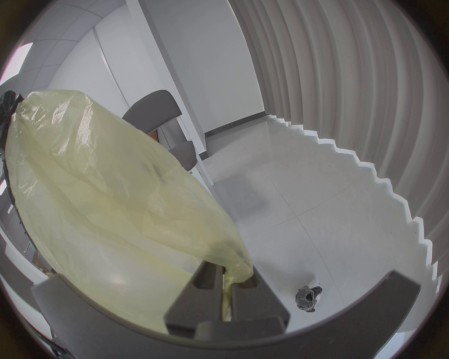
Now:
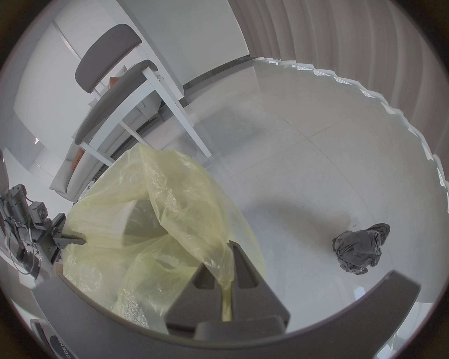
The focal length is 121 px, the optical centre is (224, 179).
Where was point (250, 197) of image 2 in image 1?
[250, 256]
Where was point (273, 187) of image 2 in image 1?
[265, 251]
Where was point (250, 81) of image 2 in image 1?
[262, 146]
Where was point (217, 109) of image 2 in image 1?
[233, 172]
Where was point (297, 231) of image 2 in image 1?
[276, 282]
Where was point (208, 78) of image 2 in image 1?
[227, 130]
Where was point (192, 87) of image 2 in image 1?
[213, 135]
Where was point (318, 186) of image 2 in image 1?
[295, 254]
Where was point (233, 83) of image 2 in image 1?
[248, 144]
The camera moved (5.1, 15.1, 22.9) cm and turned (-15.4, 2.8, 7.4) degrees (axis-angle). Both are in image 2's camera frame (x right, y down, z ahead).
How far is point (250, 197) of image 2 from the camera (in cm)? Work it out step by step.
Match in image 1: (250, 256)
Lens distortion: too large to triangulate
Estimated depth ≈ 39.4 cm
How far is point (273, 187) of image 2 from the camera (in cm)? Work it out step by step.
Match in image 1: (265, 251)
Lens distortion: too large to triangulate
Estimated depth ≈ 38.0 cm
